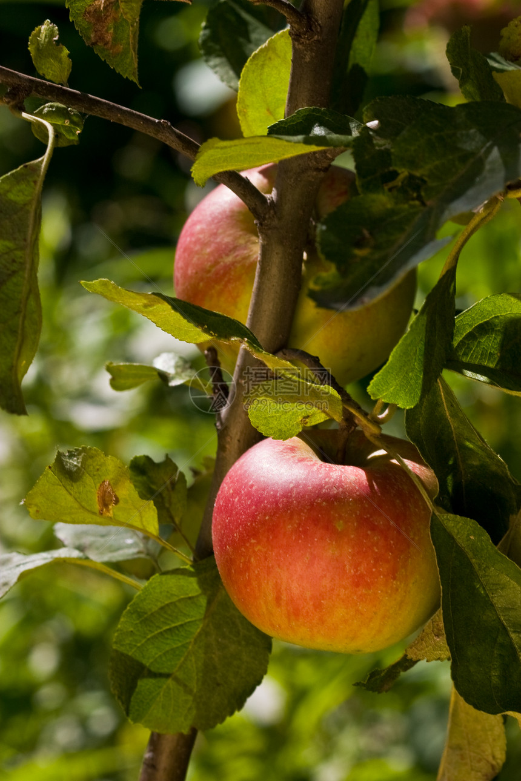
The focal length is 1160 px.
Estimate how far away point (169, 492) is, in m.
0.43
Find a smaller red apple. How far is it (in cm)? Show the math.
Position in the image: (328, 542)
Edge pixels: (228, 473), (431, 612)
Size in pixels = √((431 - 228)² + (612 - 473)²) = 246 px
Actual size ≈ 7.9 cm
Depth = focal length · actual size / size in pixels = 1160 · 7.9 / 246 = 37.3 cm
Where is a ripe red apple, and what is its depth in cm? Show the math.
Position in the image: (232, 280)
Edge pixels: (186, 223), (392, 347)
Size in pixels = √((392 - 186)² + (347 - 223)²) = 240 px
Actual size ≈ 8.7 cm
Depth = focal length · actual size / size in pixels = 1160 · 8.7 / 240 = 42.0 cm
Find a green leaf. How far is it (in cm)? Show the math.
Position in the image: (175, 315)
Edge pixels: (81, 283), (261, 348)
Size in pixels = √((261 - 81)² + (348 - 283)²) = 191 px
Actual size ≈ 5.6 cm
Depth = focal length · actual size / size in pixels = 1160 · 5.6 / 191 = 34.0 cm
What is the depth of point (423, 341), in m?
0.34
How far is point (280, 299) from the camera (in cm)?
39.7
